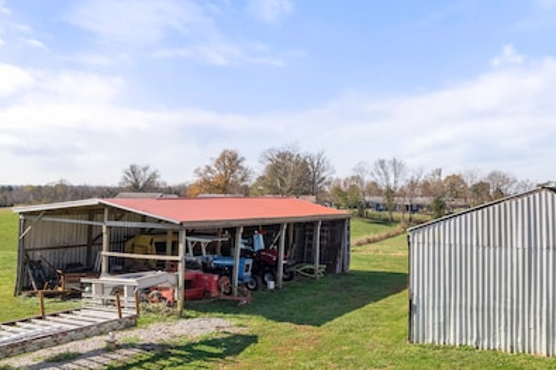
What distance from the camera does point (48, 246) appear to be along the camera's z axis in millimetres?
18298

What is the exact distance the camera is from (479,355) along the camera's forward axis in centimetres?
915

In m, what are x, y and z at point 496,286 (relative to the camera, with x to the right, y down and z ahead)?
(4.55, 2.12, 9.49)

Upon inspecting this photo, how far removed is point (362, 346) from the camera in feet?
33.2

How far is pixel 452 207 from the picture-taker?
5919cm

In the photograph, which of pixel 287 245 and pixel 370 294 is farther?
pixel 287 245

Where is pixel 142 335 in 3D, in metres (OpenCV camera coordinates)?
(-3.05, 3.47, 11.35)

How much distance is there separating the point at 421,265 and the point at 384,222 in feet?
157

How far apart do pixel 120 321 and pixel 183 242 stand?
4291mm

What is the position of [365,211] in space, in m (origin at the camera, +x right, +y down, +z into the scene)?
(11.84, 3.67, 63.68)

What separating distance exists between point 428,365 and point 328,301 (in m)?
6.68

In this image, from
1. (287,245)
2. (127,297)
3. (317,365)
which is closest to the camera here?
(317,365)

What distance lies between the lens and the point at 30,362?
9.58 m

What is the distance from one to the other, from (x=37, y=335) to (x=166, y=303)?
5.46 m

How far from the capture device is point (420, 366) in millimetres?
8659

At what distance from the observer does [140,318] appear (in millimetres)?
13185

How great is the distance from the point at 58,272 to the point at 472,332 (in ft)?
45.5

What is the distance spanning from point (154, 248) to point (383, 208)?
63.1m

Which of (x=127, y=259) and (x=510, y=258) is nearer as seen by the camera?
(x=510, y=258)

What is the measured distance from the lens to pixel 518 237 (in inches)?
370

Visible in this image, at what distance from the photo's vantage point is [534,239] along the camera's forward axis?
9.25 meters

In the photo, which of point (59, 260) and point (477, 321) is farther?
point (59, 260)

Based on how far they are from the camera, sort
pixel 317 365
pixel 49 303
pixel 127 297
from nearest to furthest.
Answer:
pixel 317 365 < pixel 127 297 < pixel 49 303
